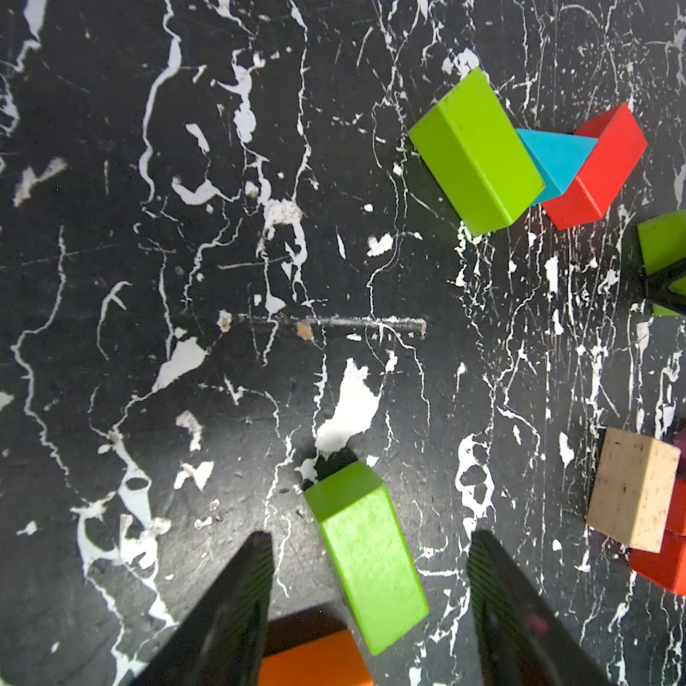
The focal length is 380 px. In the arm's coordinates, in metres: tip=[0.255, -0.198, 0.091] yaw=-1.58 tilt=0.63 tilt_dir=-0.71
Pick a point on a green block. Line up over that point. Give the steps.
Green block: at (349, 501)
Where the gripper would land: (295, 461)
Offset right in the image ≈ 0.014 m
Offset up in the image ≈ -0.009 m
Image right, in the arm's axes = (cos(yaw), sin(yaw)) = (cos(-1.58), sin(-1.58)) = (-0.009, -1.000)
Image up, in the arm's axes = (-sin(yaw), cos(yaw)) = (1.000, -0.009)
Move = offset right * image right + offset up * image up = 0.014 * (-0.009, -1.000) + (-0.009) * (1.000, -0.009) = (-0.009, -0.014) m
New position = tip + move = (0.255, -0.198) + (-0.009, -0.014) = (0.246, -0.212) m
Length of the move = sqrt((-0.009)^2 + (-0.014)^2) = 0.017 m
Lined up before the move (within 0.02 m)? 0.017 < 0.02, so yes
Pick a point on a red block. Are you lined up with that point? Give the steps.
Red block: at (585, 203)
Where the gripper would land: (295, 461)
Offset right in the image ≈ 0.143 m
Offset up in the image ≈ 0.114 m
Image right, in the arm's axes = (cos(yaw), sin(yaw)) = (cos(-1.58), sin(-1.58)) = (-0.009, -1.000)
Image up, in the arm's axes = (-sin(yaw), cos(yaw)) = (1.000, -0.009)
Move = offset right * image right + offset up * image up = 0.143 * (-0.009, -1.000) + 0.114 * (1.000, -0.009) = (0.113, -0.144) m
New position = tip + move = (0.255, -0.198) + (0.113, -0.144) = (0.368, -0.342) m
Length of the move = sqrt(0.113^2 + (-0.144)^2) = 0.183 m
Lined up (within 0.02 m)? 0.183 >= 0.02, so no
